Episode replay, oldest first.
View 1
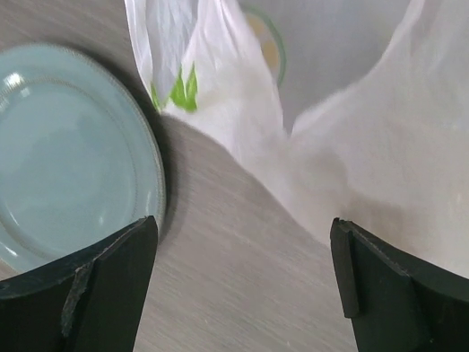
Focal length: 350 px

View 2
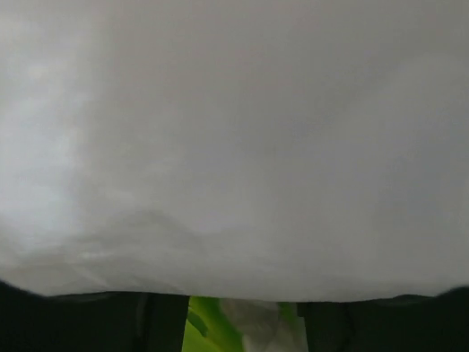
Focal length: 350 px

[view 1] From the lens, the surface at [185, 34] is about 20.4 cm away.
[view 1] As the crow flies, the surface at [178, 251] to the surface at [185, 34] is 18.3 cm.
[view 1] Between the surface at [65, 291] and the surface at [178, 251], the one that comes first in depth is the surface at [65, 291].
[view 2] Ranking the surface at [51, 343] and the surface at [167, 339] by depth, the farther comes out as the surface at [167, 339].
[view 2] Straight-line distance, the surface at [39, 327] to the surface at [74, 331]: 0.8 cm.
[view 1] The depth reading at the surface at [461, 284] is 7.8 cm.
